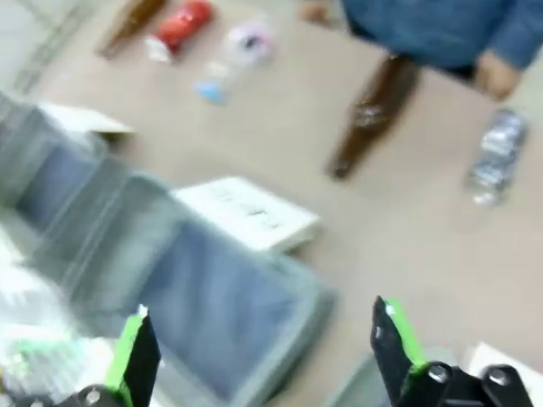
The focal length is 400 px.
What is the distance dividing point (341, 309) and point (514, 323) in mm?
202

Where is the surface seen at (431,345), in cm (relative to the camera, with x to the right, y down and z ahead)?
(17.5, 14.9, 39.4)

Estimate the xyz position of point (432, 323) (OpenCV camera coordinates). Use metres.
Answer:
(0.178, 0.127, 0.404)

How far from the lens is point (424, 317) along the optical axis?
411mm

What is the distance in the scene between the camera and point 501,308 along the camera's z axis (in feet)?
1.23

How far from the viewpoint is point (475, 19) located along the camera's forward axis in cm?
45.9

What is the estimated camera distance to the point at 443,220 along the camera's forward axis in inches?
17.66

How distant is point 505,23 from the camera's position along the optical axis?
44.2cm

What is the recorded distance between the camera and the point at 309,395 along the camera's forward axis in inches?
16.96

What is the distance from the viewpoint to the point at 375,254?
1.555 feet

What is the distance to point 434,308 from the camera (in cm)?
41.1

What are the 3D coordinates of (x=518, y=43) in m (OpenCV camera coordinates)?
(0.329, -0.213, 0.436)

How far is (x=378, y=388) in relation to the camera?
0.39 meters
